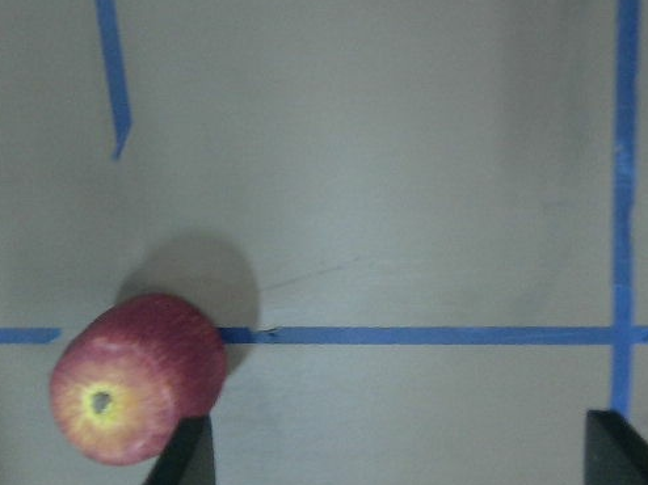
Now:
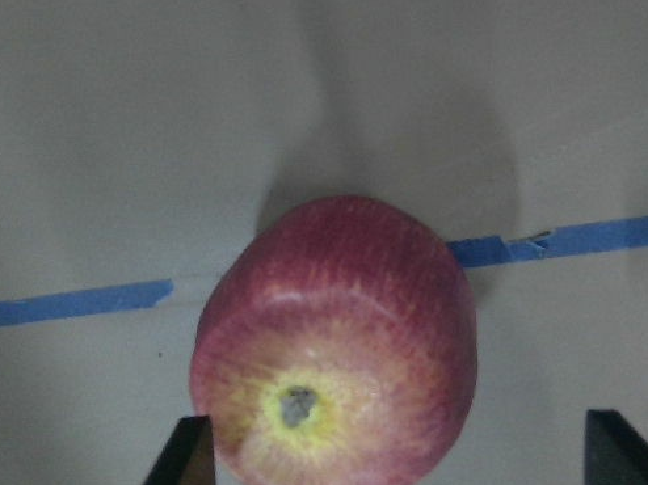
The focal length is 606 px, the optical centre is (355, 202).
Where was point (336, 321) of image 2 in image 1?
[122, 360]
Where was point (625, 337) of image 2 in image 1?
[316, 394]
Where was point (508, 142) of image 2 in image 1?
[252, 276]
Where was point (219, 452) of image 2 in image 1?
[57, 422]
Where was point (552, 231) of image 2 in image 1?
[278, 328]
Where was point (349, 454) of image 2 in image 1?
[123, 430]
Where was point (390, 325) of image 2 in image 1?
[147, 365]
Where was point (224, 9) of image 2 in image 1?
[109, 187]
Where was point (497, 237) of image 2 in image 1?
[247, 328]
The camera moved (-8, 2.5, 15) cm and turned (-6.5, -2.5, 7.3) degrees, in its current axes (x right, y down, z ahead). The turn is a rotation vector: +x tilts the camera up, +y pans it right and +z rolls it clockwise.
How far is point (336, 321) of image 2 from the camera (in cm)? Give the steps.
Match in image 1: (122, 360)
Lens distortion: small
Corrected for the turn = (122, 360) rotated by (6.5, 2.5, -7.3) degrees = (174, 312)
Parallax in x = 174 - 336 = -162 px
Pixels from centre = 174 - 355 = -181 px
Depth = (focal length · move right - pixels from centre · move ahead) / parallax = (606 · (-8) - (-181) · 15) / (-162) = (-4848 - (-2715)) / (-162) = -2133 / (-162) = 13.2 cm
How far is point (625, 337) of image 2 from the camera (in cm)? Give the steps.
Match in image 1: (316, 394)
Lens distortion: small
Corrected for the turn = (316, 394) rotated by (6.5, 2.5, -7.3) degrees = (363, 322)
Parallax in x = 363 - 625 = -262 px
Pixels from centre = 363 - 355 = 8 px
Depth = (focal length · move right - pixels from centre · move ahead) / parallax = (606 · (-8) - 8 · 15) / (-262) = (-4848 - 120) / (-262) = -4968 / (-262) = 19.0 cm
